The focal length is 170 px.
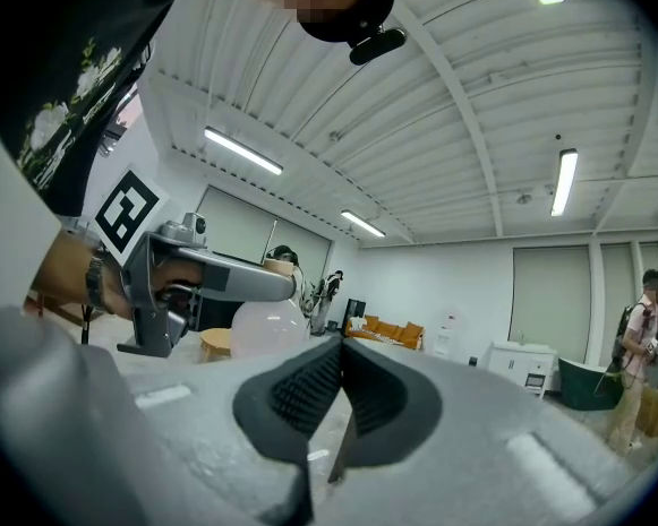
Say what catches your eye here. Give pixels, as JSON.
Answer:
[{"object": "pink balloon", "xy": [270, 329]}]

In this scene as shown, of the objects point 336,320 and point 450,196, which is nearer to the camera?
point 450,196

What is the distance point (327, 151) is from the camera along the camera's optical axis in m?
2.250

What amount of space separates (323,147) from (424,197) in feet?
6.368

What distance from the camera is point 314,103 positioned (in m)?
1.541

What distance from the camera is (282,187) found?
3.702 metres

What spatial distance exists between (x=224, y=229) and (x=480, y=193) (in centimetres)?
551.3

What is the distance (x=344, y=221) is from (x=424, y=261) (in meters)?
2.453

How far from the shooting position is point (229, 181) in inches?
145.27

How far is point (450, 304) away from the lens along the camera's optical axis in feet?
10.955

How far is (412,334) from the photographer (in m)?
3.640

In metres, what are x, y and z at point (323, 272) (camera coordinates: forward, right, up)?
(5.566, -0.187, -0.297)

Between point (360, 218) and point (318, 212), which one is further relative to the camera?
point (318, 212)

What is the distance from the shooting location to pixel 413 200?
288.5 centimetres

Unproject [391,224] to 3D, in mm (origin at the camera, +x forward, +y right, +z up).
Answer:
(3685, 1422, 877)

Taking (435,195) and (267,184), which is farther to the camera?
(267,184)

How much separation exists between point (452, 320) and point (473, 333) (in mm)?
564

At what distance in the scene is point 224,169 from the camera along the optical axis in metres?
3.398
